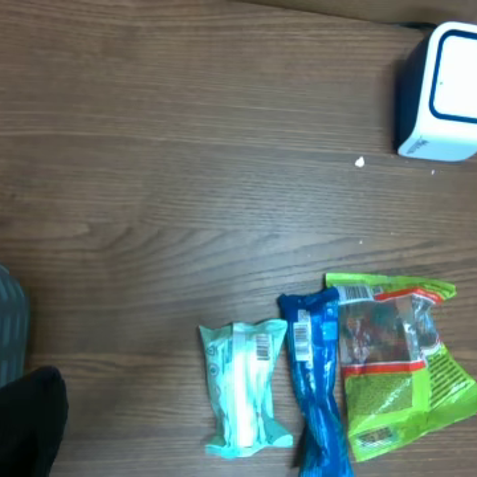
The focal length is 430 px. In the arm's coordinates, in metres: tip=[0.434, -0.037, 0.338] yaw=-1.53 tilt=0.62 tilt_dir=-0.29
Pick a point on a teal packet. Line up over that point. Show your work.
Teal packet: at (241, 346)
Going straight down, the gripper lands at: (206, 315)
Error right in the picture ≈ 0.031 m
Error up in the picture ≈ -0.026 m
Picture right, in the arm's axes = (cos(yaw), sin(yaw)) = (cos(-1.53), sin(-1.53)) = (0.041, -0.999)
Picture up, in the arm's axes = (-sin(yaw), cos(yaw)) = (0.999, 0.041)
Move = error right · picture right + error up · picture up = 0.031 · (0.041, -0.999) + (-0.026) · (0.999, 0.041) = (-0.025, -0.032) m
Goal = tip + move = (0.434, -0.037) + (-0.025, -0.032) = (0.409, -0.069) m
Length of the move = √((-0.025)² + (-0.032)²) = 0.041 m
Lined up already (within 0.02 m)? 0.041 ≥ 0.02, so no
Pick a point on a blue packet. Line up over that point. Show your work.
Blue packet: at (309, 312)
Going straight down, the gripper lands at: (206, 315)
Error right in the picture ≈ 0.098 m
Error up in the picture ≈ 0.004 m
Picture right, in the arm's axes = (cos(yaw), sin(yaw)) = (cos(-1.53), sin(-1.53)) = (0.041, -0.999)
Picture up, in the arm's axes = (-sin(yaw), cos(yaw)) = (0.999, 0.041)
Move = error right · picture right + error up · picture up = 0.098 · (0.041, -0.999) + 0.004 · (0.999, 0.041) = (0.008, -0.098) m
Goal = tip + move = (0.434, -0.037) + (0.008, -0.098) = (0.442, -0.135) m
Length of the move = √(0.008² + (-0.098)²) = 0.098 m
Lined up already (within 0.02 m)? 0.098 ≥ 0.02, so no
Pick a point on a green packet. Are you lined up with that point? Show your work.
Green packet: at (412, 392)
Going straight down, the gripper lands at: (206, 315)
Error right in the picture ≈ 0.197 m
Error up in the picture ≈ -0.073 m
Picture right, in the arm's axes = (cos(yaw), sin(yaw)) = (cos(-1.53), sin(-1.53)) = (0.041, -0.999)
Picture up, in the arm's axes = (-sin(yaw), cos(yaw)) = (0.999, 0.041)
Move = error right · picture right + error up · picture up = 0.197 · (0.041, -0.999) + (-0.073) · (0.999, 0.041) = (-0.065, -0.200) m
Goal = tip + move = (0.434, -0.037) + (-0.065, -0.200) = (0.369, -0.237) m
Length of the move = √((-0.065)² + (-0.200)²) = 0.210 m
Lined up (within 0.02 m)? 0.210 ≥ 0.02, so no
